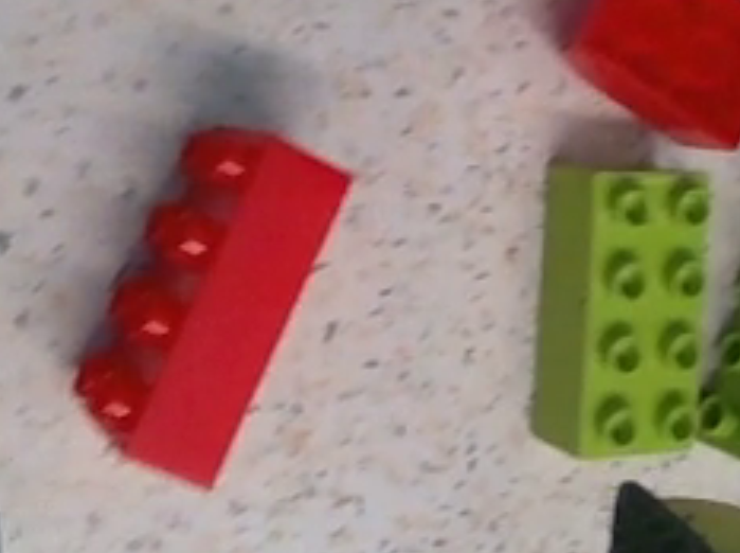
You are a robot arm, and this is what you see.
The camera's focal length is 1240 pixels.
The camera's distance to the red brick at (217,297) comes out to 9 inches.
